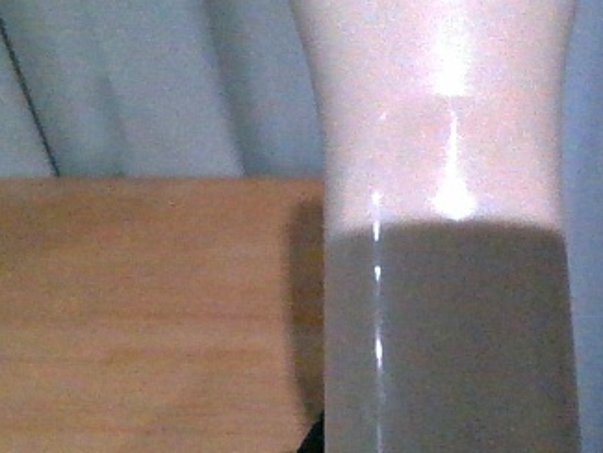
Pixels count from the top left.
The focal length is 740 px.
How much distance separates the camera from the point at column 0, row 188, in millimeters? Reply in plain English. The point at column 0, row 188 is at a depth of 678 mm.
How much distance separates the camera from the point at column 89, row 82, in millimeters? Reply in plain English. The point at column 89, row 82 is at a depth of 646 mm.
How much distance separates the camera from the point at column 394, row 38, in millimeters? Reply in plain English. The point at column 394, row 38 is at a depth of 74 mm.
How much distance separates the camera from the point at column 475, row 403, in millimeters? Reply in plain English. The point at column 475, row 403 is at a depth of 64 mm.
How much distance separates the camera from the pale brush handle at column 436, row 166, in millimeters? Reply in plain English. The pale brush handle at column 436, row 166 is at a depth of 69 mm.
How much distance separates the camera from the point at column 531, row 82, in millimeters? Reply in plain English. The point at column 531, row 82 is at a depth of 73 mm.
